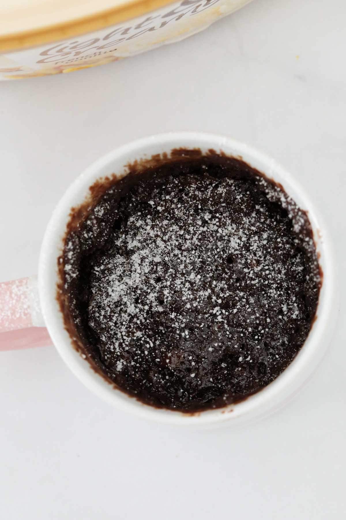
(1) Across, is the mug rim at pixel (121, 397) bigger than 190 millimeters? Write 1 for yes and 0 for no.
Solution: 0
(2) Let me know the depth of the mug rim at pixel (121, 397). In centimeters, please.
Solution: 24.8
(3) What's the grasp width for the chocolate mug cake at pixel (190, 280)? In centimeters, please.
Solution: 7.6
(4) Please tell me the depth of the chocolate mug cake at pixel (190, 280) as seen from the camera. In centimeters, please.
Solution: 25.9
